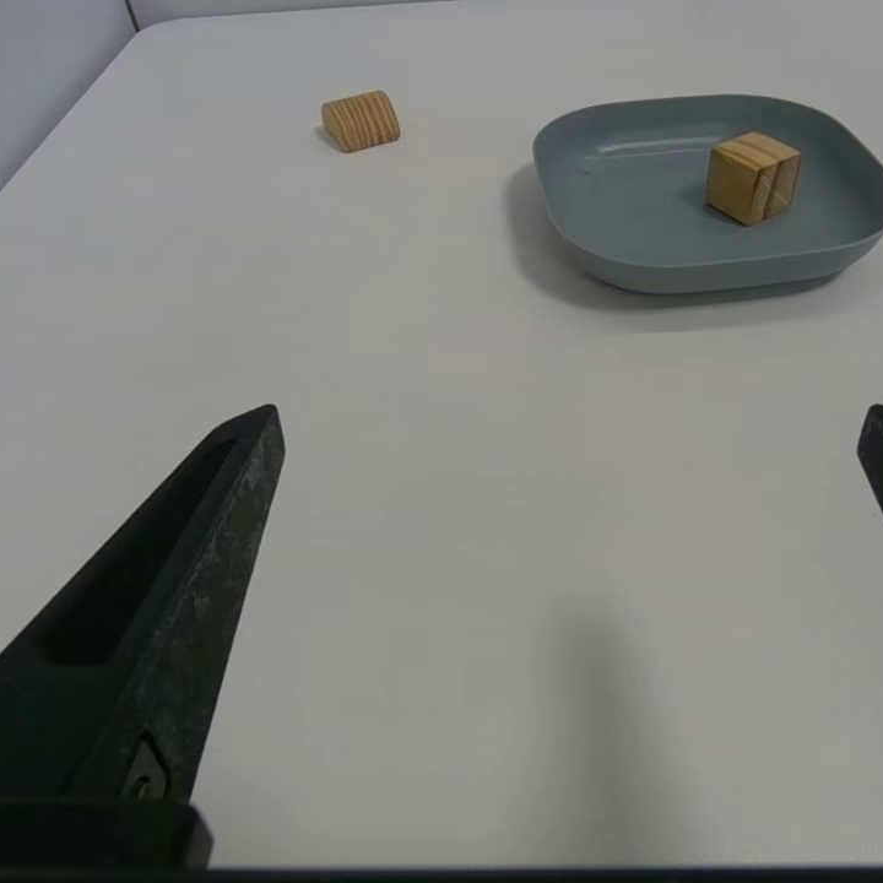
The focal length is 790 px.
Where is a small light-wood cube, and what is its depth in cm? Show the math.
Pixel: (754, 163)
Opposite edges: (741, 222), (762, 134)
Apparent size = sqrt((762 - 741)**2 + (222 - 134)**2) = 90 px
Physical size ~ 3.7 cm
Distance = focal length * physical size / apparent size = 790 * 3.7 / 90 = 32.5 cm
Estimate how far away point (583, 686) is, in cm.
19.0
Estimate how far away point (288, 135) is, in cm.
41.9
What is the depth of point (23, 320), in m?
0.312
